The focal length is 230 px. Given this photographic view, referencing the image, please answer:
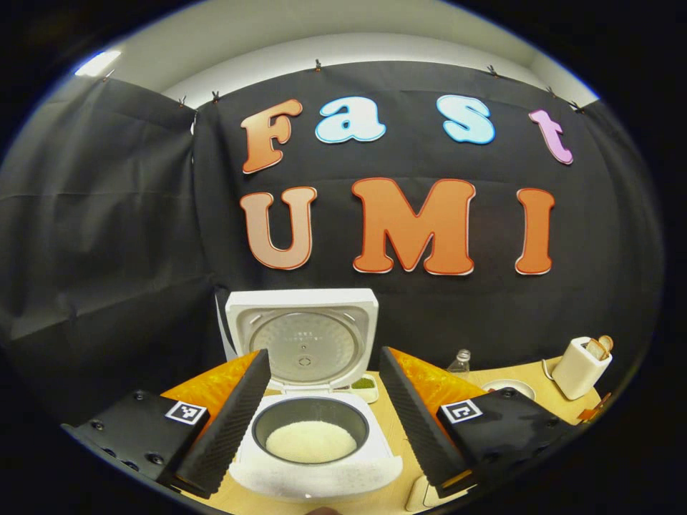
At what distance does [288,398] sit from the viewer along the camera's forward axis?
1.289ft

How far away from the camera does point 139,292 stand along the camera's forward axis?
524 millimetres

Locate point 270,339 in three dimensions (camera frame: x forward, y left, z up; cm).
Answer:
(36.0, 12.5, -16.3)

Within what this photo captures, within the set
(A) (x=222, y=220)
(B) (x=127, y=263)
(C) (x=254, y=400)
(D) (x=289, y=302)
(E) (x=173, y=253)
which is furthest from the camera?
(A) (x=222, y=220)

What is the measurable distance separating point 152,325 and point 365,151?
3.222ft

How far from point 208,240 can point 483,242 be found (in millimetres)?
1061

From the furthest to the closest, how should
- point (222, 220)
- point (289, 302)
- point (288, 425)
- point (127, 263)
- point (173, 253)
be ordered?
1. point (222, 220)
2. point (173, 253)
3. point (127, 263)
4. point (288, 425)
5. point (289, 302)

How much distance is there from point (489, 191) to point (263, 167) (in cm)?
79.3

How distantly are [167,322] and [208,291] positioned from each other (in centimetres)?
28.7

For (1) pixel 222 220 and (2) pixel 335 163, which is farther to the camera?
(1) pixel 222 220

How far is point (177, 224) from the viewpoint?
75.1 cm

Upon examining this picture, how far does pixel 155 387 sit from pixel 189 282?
1.695 feet

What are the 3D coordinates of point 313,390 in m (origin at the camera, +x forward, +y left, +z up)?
(0.413, 0.058, -0.325)

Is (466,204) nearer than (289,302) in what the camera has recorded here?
No

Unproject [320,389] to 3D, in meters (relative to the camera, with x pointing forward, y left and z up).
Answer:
(0.414, 0.041, -0.322)

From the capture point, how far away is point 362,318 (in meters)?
0.358

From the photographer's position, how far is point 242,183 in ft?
2.720

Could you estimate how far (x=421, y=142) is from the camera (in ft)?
1.948

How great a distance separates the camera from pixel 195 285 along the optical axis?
0.808m

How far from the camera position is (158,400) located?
0.052 metres

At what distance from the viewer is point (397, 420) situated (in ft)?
1.430

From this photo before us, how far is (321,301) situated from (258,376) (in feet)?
0.728

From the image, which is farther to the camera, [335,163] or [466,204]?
[335,163]
